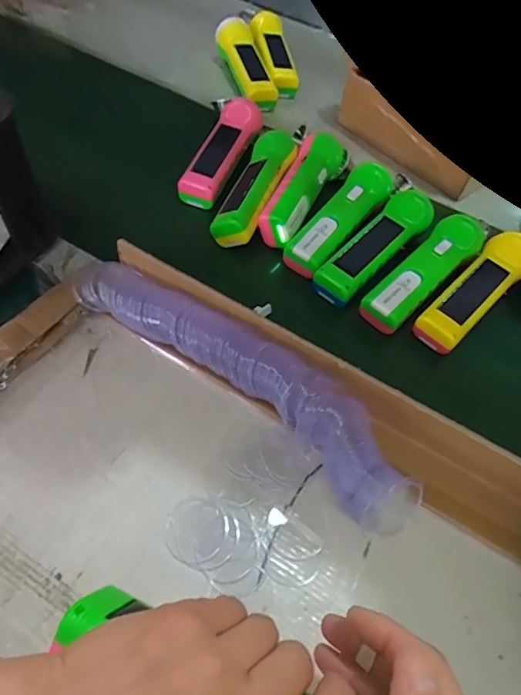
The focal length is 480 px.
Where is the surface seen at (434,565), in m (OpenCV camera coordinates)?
(0.125, 0.156, 0.341)

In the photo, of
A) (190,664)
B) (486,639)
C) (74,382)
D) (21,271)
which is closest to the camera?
(190,664)

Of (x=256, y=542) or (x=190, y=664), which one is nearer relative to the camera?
(x=190, y=664)

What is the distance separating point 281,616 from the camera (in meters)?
0.312

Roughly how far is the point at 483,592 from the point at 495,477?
0.262 ft

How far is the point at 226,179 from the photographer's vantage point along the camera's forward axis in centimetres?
55.1

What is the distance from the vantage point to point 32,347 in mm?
389

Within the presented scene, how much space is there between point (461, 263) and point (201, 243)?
0.279 metres

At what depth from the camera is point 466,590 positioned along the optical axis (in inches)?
13.13

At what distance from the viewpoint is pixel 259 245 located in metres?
0.534

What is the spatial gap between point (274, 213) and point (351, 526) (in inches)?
12.15

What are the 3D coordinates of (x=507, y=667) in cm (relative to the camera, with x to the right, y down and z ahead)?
(16.1, 20.8, 31.0)

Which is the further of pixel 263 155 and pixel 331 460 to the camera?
pixel 263 155

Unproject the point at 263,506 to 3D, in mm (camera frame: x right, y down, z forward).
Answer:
(2, 117, 350)

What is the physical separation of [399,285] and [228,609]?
33.8cm

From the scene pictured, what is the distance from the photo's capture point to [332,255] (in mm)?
479

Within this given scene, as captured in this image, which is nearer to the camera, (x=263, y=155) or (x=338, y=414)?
(x=338, y=414)

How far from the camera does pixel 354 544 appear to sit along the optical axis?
344mm

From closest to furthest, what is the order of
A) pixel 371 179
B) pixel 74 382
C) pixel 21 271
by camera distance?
1. pixel 74 382
2. pixel 21 271
3. pixel 371 179

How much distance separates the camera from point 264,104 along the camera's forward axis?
654 millimetres

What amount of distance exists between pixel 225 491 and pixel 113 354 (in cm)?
15.5

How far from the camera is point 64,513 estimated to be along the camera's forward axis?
1.116 feet

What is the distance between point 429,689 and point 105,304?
350mm
